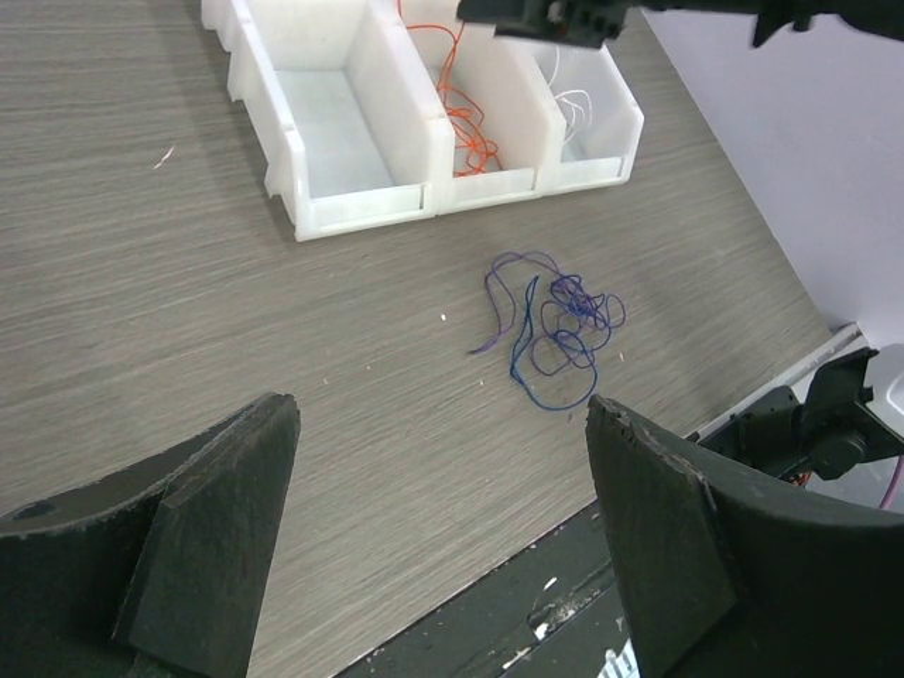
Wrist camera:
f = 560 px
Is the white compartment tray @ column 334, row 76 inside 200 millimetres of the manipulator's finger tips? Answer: no
